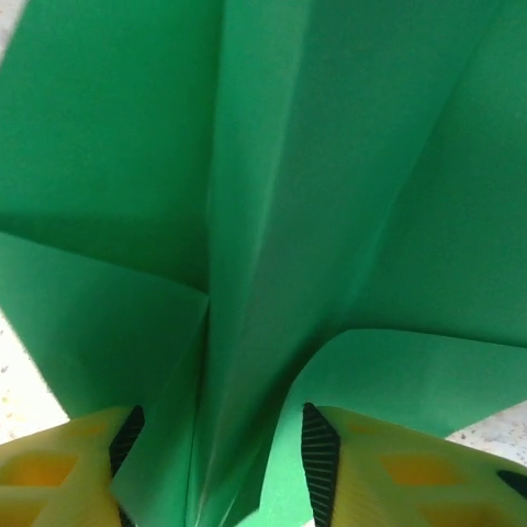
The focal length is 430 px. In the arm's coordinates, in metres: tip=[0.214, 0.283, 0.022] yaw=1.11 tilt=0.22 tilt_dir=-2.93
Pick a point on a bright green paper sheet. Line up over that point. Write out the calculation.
Bright green paper sheet: pixel (232, 213)
Spot straight below the gripper: (224, 427)
Gap right in the picture ≈ 0.001 m
Gap up in the picture ≈ 0.047 m
Picture right, in the arm's axes = (cos(yaw), sin(yaw)) = (cos(1.11), sin(1.11)) = (0.445, 0.896)
Picture up, in the arm's axes = (-sin(yaw), cos(yaw)) = (-0.896, 0.445)
Move = gap right · picture right + gap up · picture up = 0.001 · (0.445, 0.896) + 0.047 · (-0.896, 0.445) = (-0.042, 0.022) m
Target = tip + move = (0.214, 0.283) + (-0.042, 0.022) = (0.172, 0.305) m
Length of the move = √((-0.042)² + 0.022²) = 0.047 m
Lined up before moving (within 0.02 m)? 0.047 ≥ 0.02, so no
